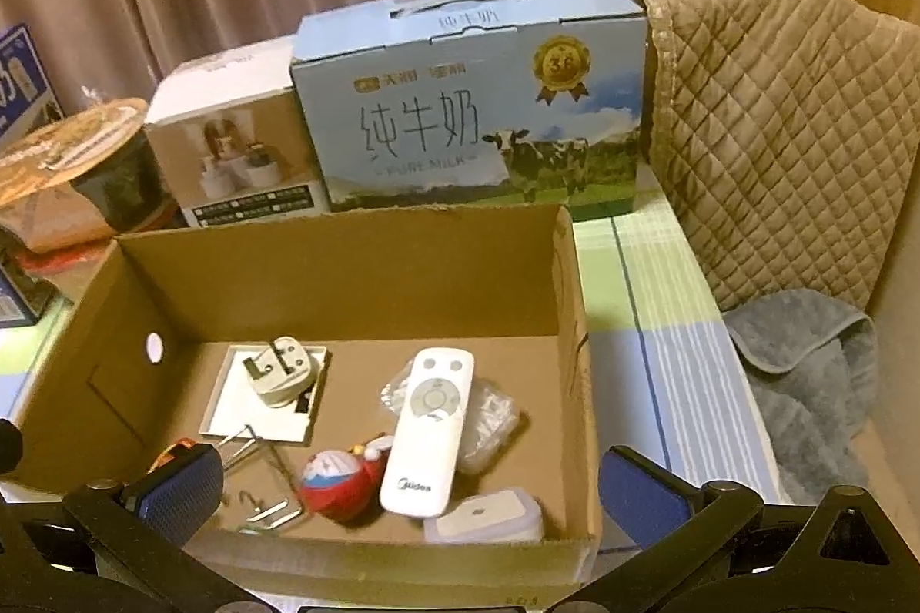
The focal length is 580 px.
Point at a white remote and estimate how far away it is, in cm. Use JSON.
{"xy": [419, 476], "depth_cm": 32.5}
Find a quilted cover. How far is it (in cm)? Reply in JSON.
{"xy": [791, 97], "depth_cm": 48.3}
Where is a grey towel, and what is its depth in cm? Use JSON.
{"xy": [807, 350], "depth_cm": 59.6}
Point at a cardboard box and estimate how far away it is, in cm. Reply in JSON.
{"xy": [504, 89], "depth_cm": 40.6}
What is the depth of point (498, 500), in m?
0.317
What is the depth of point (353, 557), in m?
0.231
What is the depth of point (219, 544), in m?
0.247
